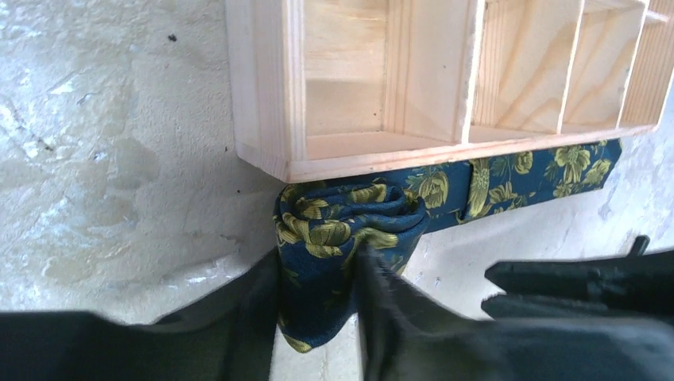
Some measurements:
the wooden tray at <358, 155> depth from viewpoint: 113 mm
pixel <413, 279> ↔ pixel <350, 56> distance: 147 mm
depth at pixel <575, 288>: 169 mm
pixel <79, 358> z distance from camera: 34 mm
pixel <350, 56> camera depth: 160 mm
